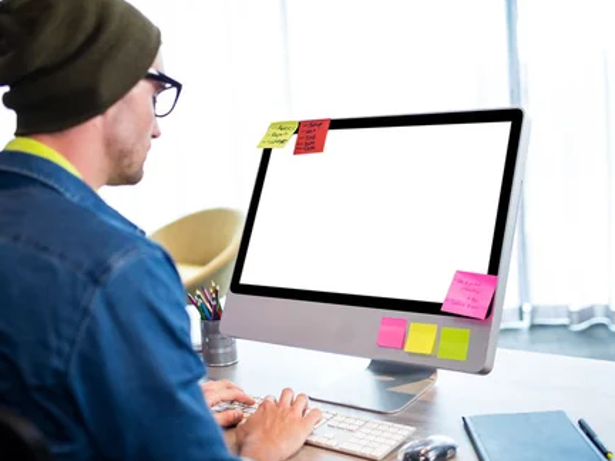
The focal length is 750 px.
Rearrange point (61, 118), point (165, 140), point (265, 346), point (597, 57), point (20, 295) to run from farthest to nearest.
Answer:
point (165, 140)
point (597, 57)
point (265, 346)
point (61, 118)
point (20, 295)

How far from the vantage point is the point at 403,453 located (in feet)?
3.40

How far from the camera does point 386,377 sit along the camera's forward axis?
1.41 meters

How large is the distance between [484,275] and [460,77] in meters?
3.02

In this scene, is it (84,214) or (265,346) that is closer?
(84,214)

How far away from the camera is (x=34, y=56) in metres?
0.94

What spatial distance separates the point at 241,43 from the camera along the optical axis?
447cm

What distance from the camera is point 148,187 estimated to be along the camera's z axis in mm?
4829

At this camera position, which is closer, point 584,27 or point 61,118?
point 61,118

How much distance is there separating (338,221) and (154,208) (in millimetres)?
3613

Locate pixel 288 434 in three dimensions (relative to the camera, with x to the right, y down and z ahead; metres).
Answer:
(-0.03, 0.30, 1.12)

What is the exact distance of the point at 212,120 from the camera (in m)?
4.59

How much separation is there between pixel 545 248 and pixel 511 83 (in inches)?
35.6

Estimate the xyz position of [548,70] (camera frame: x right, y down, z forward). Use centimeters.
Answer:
(126, -84, 391)

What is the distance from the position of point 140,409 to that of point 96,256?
6.3 inches

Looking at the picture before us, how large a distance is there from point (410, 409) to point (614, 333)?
3030 mm

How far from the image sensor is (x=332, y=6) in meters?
4.21

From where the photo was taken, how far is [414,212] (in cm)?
129

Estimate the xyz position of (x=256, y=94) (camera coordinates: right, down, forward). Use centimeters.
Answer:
(-30, -82, 448)

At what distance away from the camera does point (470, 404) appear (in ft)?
4.15

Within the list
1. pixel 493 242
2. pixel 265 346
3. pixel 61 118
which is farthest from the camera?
pixel 265 346

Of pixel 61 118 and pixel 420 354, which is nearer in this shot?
pixel 61 118

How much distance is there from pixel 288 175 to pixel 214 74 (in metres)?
3.25
